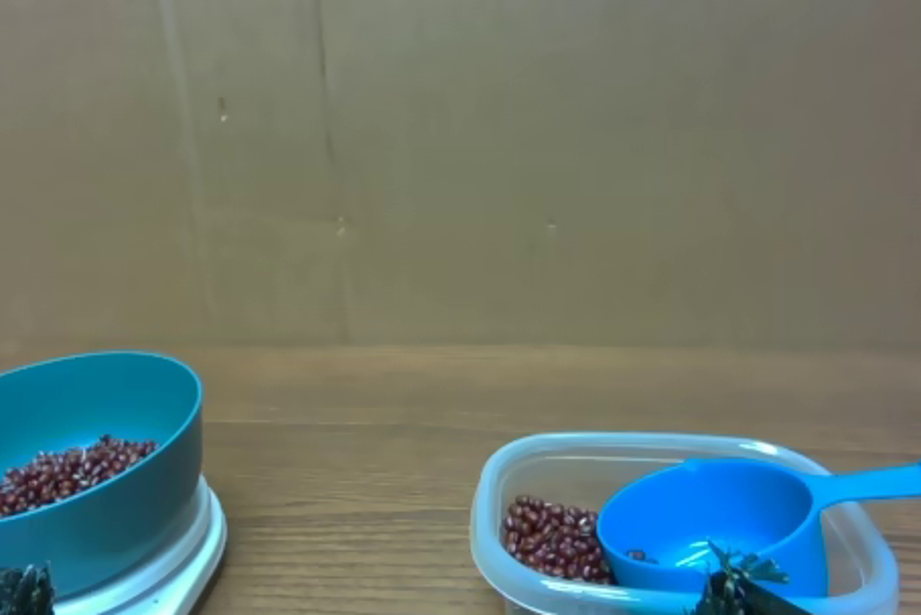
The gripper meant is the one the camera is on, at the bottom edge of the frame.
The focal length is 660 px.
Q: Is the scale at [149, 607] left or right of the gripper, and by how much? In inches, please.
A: Approximately 4.5 inches to the left.
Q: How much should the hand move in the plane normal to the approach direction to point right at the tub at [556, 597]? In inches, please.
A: It's 2.6 inches to the right and 4.4 inches down in the gripper's frame.
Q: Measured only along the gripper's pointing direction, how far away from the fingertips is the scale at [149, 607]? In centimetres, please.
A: 17.0 centimetres forward.
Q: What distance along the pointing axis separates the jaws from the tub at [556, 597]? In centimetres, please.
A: 11.6 centimetres ahead.
